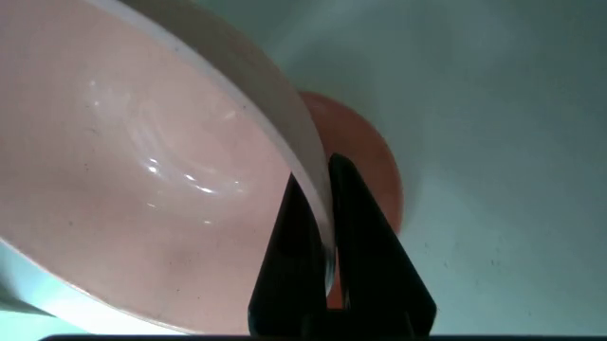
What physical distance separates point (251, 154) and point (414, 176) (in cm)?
9.4

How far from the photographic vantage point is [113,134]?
0.142m

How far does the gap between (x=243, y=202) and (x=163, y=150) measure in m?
0.045

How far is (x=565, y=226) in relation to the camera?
14.9 cm

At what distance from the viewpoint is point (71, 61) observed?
117mm

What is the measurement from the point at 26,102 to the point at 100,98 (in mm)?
25

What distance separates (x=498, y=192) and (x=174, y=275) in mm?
168

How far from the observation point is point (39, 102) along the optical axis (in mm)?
123

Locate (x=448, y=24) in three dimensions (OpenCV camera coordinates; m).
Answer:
(0.103, -0.104, 0.213)

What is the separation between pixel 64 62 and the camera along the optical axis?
117 mm

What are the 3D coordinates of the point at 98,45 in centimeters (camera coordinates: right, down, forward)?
(-7.6, -4.8, 11.5)

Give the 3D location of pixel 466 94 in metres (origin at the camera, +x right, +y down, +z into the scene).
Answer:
(0.100, -0.047, 0.185)

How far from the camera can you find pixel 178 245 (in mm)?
154

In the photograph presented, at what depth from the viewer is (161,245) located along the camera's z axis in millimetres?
153

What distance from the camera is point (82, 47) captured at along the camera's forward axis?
115mm

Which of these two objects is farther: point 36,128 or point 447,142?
point 447,142

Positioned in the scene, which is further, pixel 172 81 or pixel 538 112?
pixel 538 112

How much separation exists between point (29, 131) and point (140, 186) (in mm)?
48

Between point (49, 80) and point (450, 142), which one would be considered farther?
point (450, 142)

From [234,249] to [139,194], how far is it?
2.19 inches

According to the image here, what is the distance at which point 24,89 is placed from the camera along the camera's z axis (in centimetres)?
11.7
